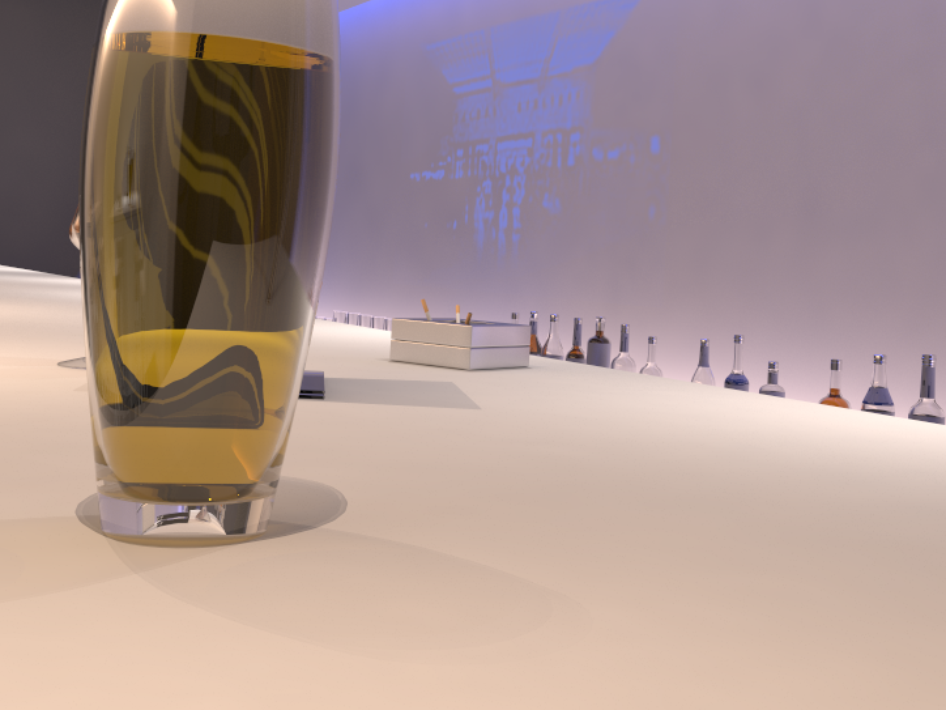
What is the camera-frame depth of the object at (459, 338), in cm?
139.3
